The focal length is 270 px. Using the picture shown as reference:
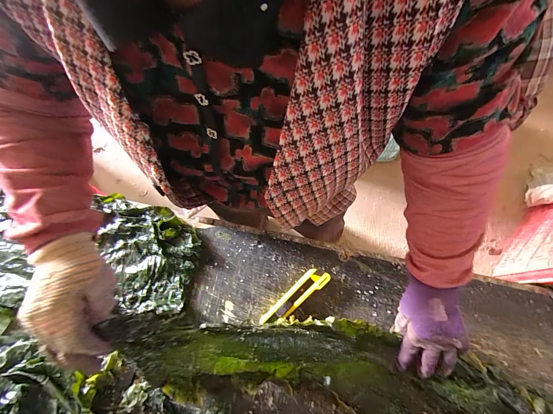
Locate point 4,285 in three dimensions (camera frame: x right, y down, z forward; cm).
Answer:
(-51.9, 14.9, 50.8)

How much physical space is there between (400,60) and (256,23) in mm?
95

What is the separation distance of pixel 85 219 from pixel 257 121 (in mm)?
227

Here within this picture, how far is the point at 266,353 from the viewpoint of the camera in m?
0.353

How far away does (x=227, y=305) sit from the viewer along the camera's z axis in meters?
0.491

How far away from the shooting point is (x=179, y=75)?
203 mm

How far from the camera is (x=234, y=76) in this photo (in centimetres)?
19.4

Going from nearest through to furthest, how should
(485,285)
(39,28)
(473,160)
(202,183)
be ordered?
1. (39,28)
2. (473,160)
3. (202,183)
4. (485,285)

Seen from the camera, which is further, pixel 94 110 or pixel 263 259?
pixel 263 259

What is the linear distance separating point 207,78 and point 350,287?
430 mm

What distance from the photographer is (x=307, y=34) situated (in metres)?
0.156

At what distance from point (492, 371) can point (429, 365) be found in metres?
0.113

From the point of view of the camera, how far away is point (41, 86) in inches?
10.33

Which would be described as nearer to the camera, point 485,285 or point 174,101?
point 174,101

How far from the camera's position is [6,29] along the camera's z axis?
0.664 ft

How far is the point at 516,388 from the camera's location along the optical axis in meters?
0.405

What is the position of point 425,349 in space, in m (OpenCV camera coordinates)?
(0.225, 0.215, 0.403)

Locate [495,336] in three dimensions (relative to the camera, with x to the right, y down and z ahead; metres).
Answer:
(0.374, 0.222, 0.455)

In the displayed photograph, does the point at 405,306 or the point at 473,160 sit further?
the point at 405,306

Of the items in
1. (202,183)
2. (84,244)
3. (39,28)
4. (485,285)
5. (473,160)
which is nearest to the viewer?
(39,28)

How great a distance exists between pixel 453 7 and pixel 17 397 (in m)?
0.724

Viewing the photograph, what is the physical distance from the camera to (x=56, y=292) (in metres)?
0.245

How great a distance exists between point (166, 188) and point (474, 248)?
382 mm
